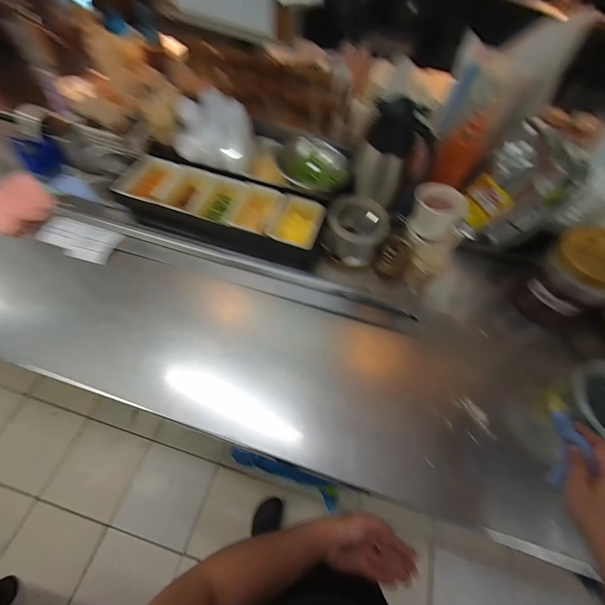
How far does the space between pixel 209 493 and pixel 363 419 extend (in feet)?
2.20

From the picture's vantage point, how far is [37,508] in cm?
105.5

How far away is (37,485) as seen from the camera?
42.49 inches

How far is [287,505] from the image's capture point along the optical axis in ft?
3.56

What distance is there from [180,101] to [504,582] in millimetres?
1697

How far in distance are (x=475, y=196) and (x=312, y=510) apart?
1.16m

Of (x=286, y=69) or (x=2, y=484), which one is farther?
(x=2, y=484)

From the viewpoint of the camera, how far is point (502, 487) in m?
0.55

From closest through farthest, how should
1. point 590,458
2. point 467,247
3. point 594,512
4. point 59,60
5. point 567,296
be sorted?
1. point 594,512
2. point 590,458
3. point 567,296
4. point 467,247
5. point 59,60

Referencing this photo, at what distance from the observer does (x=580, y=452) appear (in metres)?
0.38

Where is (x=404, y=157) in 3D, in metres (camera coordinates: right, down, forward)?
(0.216, -0.306, 0.599)

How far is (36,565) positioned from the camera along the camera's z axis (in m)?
0.99

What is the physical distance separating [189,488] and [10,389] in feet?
3.25

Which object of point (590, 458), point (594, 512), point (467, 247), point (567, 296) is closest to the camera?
point (594, 512)

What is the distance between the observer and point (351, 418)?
1.14 metres

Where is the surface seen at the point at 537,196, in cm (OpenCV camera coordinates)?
(46.6, -20.9, 56.1)

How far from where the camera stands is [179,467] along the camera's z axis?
1132mm

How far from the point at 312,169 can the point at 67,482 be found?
1.46m

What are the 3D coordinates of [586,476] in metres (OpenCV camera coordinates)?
(0.357, 0.219, 0.356)

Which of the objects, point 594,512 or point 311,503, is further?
point 311,503

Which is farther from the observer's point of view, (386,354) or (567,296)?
(386,354)

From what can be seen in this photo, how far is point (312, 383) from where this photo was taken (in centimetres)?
120.1

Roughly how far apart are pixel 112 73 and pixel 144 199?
1.079 ft
